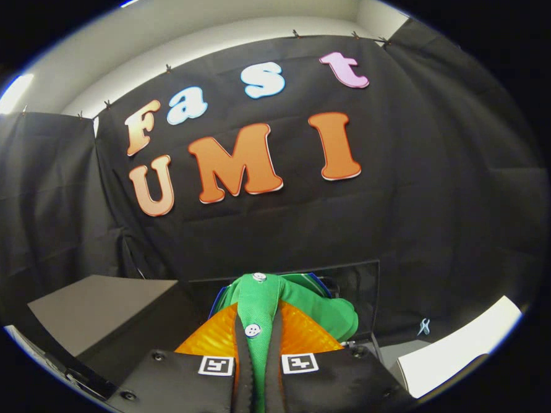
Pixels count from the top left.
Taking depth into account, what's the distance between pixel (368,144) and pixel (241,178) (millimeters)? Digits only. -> 579
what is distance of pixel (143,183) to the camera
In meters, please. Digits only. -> 0.899
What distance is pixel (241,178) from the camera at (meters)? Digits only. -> 0.841
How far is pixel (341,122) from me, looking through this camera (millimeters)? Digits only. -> 752
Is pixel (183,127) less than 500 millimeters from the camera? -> No.
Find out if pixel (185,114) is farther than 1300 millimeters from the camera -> No.
